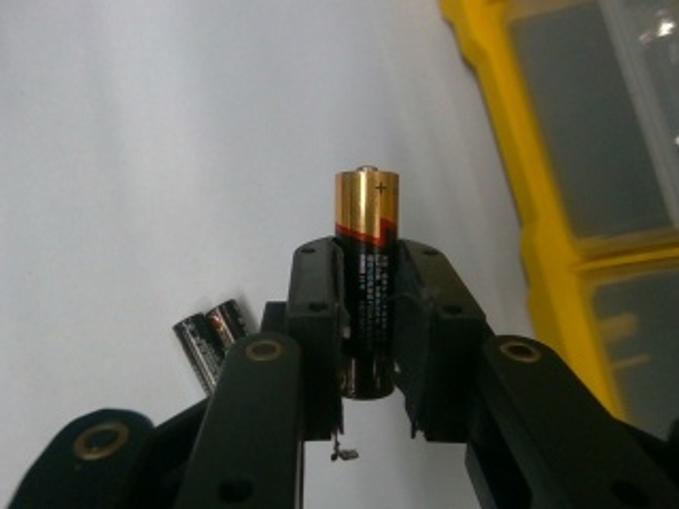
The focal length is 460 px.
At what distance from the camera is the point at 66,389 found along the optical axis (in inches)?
7.57

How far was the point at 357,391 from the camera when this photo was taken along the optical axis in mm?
105

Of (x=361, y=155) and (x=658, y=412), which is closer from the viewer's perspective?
(x=658, y=412)

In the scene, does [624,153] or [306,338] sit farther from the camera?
[624,153]

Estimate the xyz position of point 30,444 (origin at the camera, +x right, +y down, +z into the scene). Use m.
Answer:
(-0.131, 0.080, 0.188)

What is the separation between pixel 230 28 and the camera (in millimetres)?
218

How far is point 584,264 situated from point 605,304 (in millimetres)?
17

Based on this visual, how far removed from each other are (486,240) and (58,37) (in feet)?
0.731

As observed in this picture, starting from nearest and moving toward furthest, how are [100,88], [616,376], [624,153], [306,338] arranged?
[306,338], [624,153], [616,376], [100,88]

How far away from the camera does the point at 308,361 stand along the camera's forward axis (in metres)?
0.077

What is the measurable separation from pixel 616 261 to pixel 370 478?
13.1 cm

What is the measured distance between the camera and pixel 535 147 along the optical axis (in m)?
0.198

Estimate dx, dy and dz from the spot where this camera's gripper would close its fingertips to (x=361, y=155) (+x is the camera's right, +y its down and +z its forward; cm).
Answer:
(0.6, -5.3, 10.4)

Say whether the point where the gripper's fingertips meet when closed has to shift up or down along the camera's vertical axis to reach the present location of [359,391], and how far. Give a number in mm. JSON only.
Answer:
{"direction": "down", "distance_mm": 25}

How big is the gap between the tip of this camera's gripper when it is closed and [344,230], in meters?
0.013

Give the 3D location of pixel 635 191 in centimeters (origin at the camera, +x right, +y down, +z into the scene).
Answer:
(9.6, -2.0, 15.3)

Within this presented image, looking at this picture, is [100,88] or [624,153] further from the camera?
[100,88]

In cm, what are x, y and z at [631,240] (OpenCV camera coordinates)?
(9.9, -0.5, 16.0)

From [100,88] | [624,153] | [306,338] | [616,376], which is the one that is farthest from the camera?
[100,88]

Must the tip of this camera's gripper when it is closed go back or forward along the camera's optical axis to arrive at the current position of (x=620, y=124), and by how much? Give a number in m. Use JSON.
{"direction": "forward", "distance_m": 0.040}

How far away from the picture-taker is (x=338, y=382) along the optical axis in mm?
79

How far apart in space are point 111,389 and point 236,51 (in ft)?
0.538

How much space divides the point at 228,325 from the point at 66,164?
0.347 ft

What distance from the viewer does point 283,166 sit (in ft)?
0.697

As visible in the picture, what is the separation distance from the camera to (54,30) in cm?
21.0

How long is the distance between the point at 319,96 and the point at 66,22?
0.125 m

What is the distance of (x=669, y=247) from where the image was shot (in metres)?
0.144
